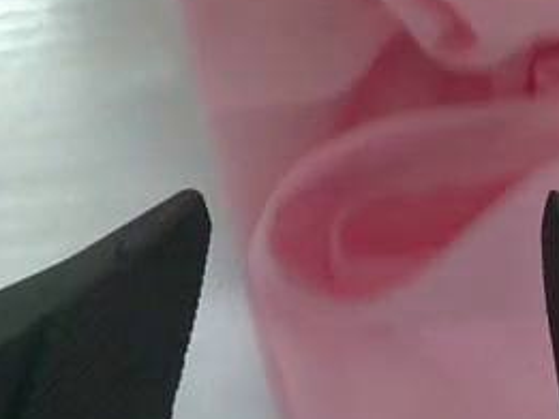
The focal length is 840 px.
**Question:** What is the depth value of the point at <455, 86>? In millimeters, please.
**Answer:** The point at <455, 86> sits about 208 millimeters away.

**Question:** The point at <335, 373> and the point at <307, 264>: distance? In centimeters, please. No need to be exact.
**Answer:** It comes to 4 centimeters.

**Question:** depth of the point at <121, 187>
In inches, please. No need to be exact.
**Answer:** Approximately 8 inches.

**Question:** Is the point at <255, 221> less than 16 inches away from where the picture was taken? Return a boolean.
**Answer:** True

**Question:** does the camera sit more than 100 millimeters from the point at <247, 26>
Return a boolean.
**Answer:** True

